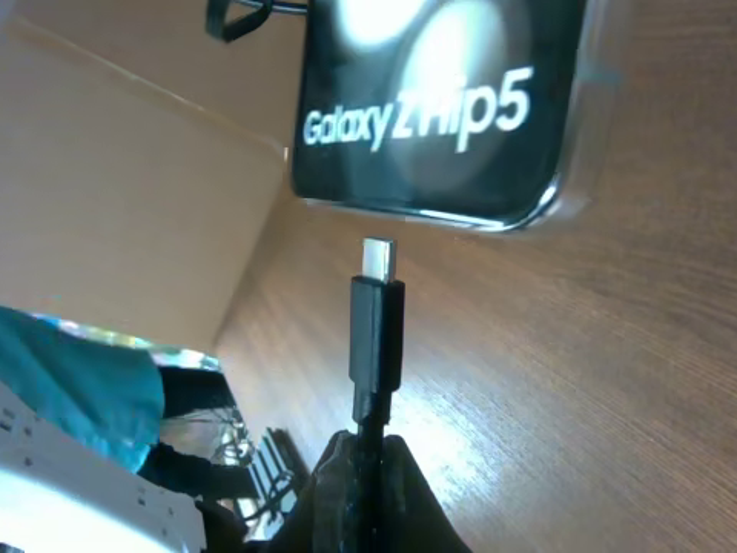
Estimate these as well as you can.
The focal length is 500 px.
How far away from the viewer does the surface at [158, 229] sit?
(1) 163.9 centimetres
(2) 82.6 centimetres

2

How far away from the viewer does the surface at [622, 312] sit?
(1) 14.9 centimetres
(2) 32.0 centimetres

2

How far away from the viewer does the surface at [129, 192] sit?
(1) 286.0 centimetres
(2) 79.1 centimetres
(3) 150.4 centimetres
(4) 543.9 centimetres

2

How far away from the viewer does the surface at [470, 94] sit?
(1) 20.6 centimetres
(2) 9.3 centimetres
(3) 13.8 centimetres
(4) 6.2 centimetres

4

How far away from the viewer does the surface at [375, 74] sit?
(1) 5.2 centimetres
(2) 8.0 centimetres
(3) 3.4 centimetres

2

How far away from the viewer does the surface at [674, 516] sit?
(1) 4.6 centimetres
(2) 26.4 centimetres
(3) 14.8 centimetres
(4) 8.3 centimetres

2

